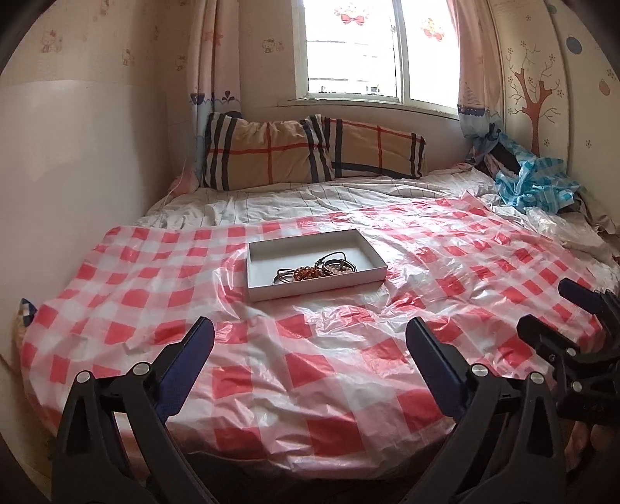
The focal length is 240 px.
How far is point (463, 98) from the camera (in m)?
1.014
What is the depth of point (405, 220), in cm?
76.0
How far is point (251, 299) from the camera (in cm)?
45.1
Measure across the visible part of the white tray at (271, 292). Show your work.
Physical size ≈ 30.9 cm
Edges: (245, 273), (378, 253)
Size in the image = √((378 − 245)² + (273 − 253)²) = 134 px
